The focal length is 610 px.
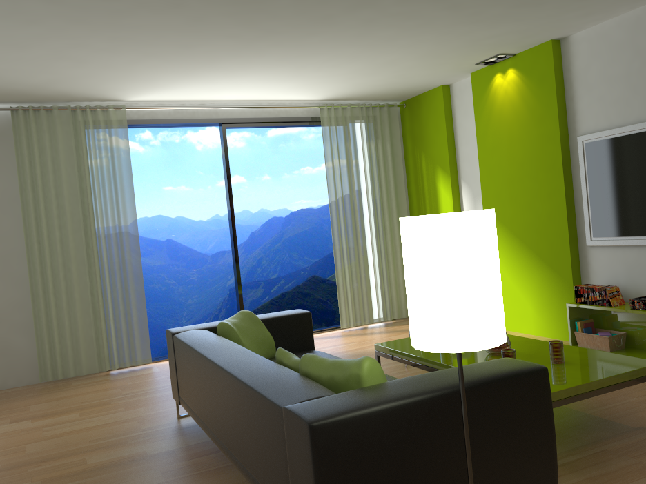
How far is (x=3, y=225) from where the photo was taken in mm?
5715

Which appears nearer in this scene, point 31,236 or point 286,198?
point 31,236

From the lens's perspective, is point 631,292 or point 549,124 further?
point 549,124

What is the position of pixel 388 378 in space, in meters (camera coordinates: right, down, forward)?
(0.36, 0.76, 3.39)

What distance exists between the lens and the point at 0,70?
15.2 ft

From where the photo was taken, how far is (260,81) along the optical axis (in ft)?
18.9

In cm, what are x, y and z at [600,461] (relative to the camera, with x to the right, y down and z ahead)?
(131, 104, 289)

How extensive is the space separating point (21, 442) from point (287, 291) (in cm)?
909

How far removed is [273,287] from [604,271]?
867 cm

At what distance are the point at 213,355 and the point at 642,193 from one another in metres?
3.49

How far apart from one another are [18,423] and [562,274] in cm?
456

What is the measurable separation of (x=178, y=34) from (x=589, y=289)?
372cm

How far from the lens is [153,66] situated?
4917mm

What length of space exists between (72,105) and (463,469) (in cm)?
527

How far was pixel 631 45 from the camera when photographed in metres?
4.65

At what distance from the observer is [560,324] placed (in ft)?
18.0

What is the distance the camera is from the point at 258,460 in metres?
2.51

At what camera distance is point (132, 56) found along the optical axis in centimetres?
459

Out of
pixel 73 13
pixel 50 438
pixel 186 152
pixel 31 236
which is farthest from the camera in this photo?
pixel 186 152

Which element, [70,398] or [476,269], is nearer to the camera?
[476,269]

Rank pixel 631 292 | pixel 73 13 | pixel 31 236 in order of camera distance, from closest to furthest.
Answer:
pixel 73 13
pixel 631 292
pixel 31 236

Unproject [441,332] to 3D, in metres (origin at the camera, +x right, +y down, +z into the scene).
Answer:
(0.34, 0.26, 1.74)

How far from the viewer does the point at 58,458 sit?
3677 millimetres
